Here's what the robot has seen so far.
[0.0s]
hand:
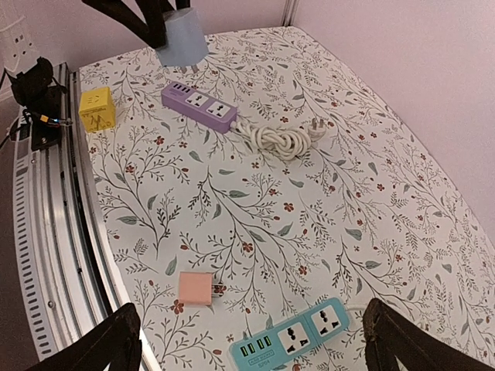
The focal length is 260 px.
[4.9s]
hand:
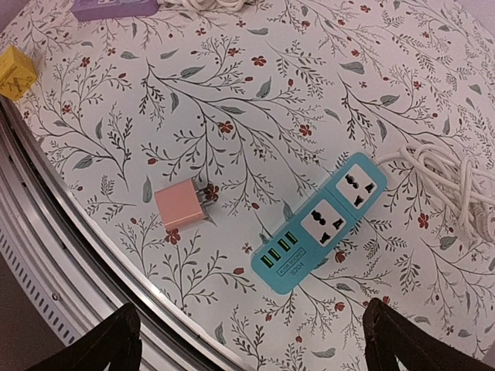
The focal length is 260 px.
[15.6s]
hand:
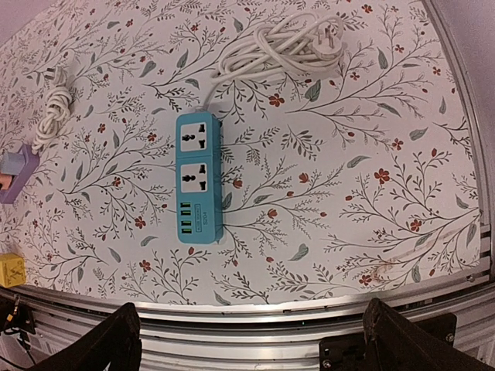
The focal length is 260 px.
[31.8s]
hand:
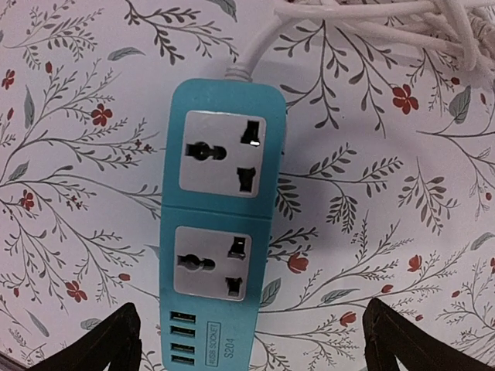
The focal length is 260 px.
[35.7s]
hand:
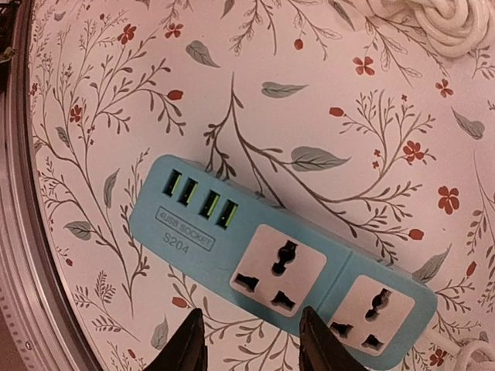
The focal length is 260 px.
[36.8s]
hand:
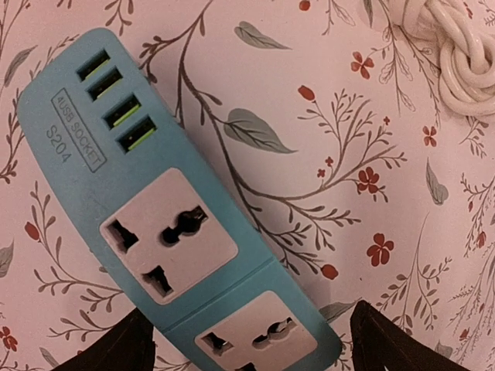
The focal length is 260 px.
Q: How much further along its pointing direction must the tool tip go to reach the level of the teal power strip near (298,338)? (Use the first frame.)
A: Estimated 118mm.
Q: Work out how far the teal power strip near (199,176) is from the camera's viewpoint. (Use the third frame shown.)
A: I'd say 306mm.
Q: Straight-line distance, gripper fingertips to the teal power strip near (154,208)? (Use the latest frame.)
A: Looks like 57mm.
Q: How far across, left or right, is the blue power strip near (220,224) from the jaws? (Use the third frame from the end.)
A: For the blue power strip near (220,224): 13mm left.
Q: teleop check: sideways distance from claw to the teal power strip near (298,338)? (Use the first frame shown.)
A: 61mm right, more or less.
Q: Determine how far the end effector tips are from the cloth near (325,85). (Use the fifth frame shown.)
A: 127mm.
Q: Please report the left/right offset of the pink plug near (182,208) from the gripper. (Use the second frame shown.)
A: 65mm left.
